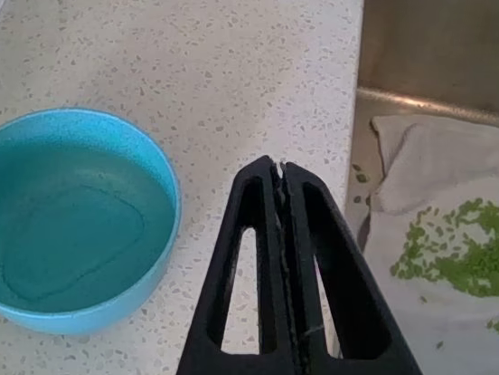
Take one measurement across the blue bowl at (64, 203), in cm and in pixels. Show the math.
Physical span ~ 11.0 cm
Endpoints: (19, 323), (100, 111)
Span in the image = sqrt((100 - 19)**2 + (323 - 111)**2) = 227 px
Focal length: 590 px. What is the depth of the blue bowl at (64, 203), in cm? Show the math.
Distance = focal length * physical span / span in the image = 590 * 11.0 / 227 = 28.6 cm
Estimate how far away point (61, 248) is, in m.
0.311
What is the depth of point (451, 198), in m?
0.593
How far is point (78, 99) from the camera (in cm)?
36.8
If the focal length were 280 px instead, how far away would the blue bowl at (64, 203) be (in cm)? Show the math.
Distance = focal length * physical span / span in the image = 280 * 11.0 / 227 = 13.6 cm
